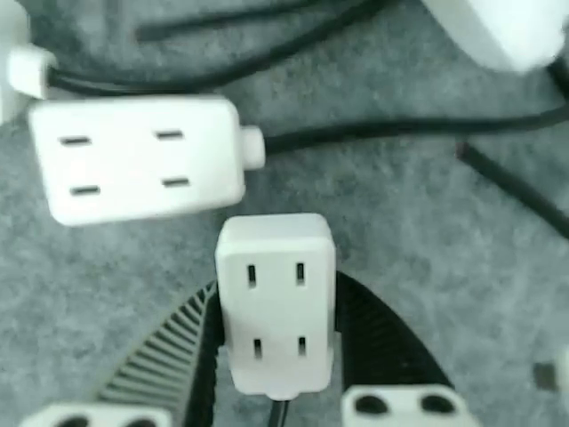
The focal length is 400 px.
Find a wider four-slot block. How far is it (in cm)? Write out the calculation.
Position in the image: (137, 170)
Edge pixels: (39, 164), (263, 154)
Size in pixels = sqrt((263 - 39)^2 + (164 - 154)^2) = 224 px
Actual size ≈ 5.6 cm
Depth = focal length * actual size / size in pixels = 400 * 5.6 / 224 = 10.0 cm
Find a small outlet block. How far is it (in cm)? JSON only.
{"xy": [276, 306], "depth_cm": 10.5}
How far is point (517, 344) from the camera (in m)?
0.154
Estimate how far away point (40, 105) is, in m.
0.095
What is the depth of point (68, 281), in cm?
12.6
